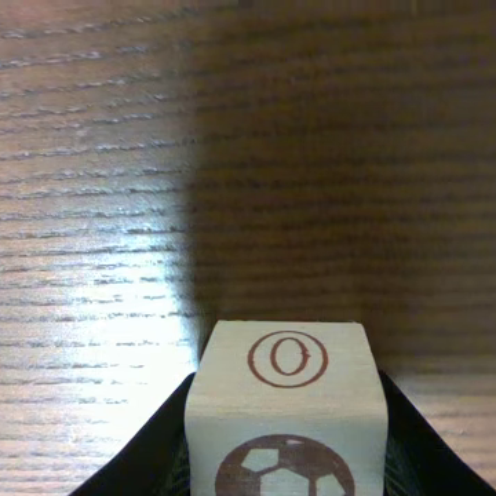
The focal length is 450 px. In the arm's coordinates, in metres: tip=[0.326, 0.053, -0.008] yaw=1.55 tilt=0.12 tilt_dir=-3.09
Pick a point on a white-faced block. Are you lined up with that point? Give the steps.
White-faced block: pixel (287, 405)
Going straight down, the gripper lands at: (277, 396)
Offset right in the image: about 0.002 m
Offset up in the image: about 0.018 m, after correcting for the viewing angle (in raw pixels, the point is below the landing spot)
Image right, in the arm's axes = (cos(yaw), sin(yaw)) = (cos(1.55), sin(1.55)) = (0.021, 1.000)
Image up, in the arm's axes = (-sin(yaw), cos(yaw)) = (-1.000, 0.021)
Move = offset right * image right + offset up * image up = 0.002 * (0.021, 1.000) + 0.018 * (-1.000, 0.021) = (-0.018, 0.002) m
Target = tip + move = (0.326, 0.053) + (-0.018, 0.002) = (0.308, 0.055) m
Distance to move = sqrt((-0.018)^2 + 0.002^2) = 0.018 m
Lined up (within 0.02 m)? 0.018 < 0.02, so yes
